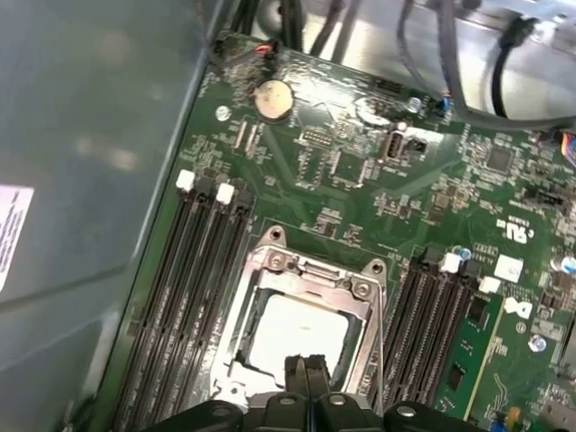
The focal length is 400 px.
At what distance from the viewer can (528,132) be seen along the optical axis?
0.211m

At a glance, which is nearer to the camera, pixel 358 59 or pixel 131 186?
pixel 131 186

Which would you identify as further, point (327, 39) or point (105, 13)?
point (327, 39)

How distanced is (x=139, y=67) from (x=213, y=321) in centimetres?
12.7

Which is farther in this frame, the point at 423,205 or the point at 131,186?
the point at 423,205

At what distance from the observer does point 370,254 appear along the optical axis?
0.687 ft

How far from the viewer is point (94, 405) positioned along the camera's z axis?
207 mm

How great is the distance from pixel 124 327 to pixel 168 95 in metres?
0.121

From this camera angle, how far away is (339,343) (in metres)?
0.201

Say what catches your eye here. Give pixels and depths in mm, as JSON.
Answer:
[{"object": "metal-framed socket", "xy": [308, 269], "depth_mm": 203}, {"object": "cpu", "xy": [297, 334], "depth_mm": 201}]

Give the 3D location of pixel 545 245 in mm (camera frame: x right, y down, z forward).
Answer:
(136, 15, 210)

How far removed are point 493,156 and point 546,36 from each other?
80mm

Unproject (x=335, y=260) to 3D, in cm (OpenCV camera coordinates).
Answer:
(2.5, 2.3, 20.9)

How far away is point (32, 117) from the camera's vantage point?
96mm

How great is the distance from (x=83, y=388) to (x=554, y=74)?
306 millimetres

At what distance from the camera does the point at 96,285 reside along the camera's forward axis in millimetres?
167

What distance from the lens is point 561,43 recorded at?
224mm

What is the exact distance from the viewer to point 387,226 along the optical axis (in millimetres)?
210
